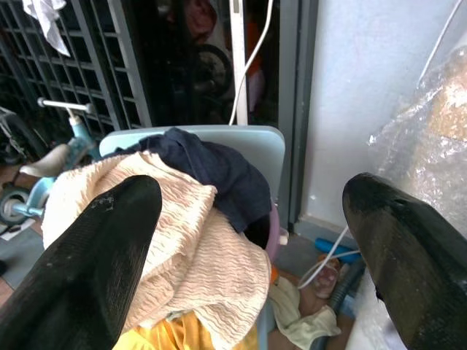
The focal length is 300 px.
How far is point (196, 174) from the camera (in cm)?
35.7
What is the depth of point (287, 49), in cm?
72.8
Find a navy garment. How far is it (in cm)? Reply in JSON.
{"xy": [213, 163], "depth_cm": 36.9}
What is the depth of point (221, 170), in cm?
37.0
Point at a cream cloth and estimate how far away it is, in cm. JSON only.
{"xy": [205, 270], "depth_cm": 28.9}
